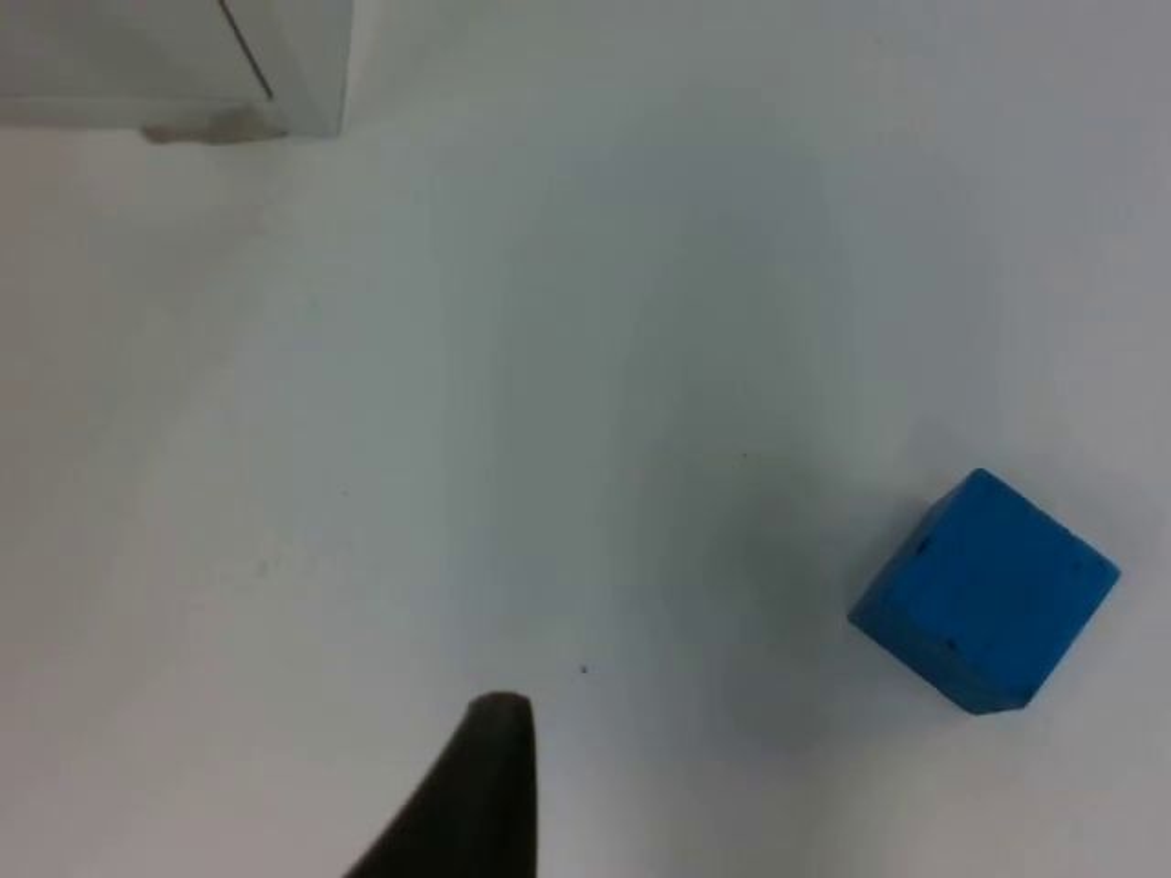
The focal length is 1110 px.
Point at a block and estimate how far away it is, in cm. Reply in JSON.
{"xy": [983, 588], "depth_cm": 31.0}
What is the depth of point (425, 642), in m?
0.363
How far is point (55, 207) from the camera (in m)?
0.409
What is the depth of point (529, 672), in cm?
35.9
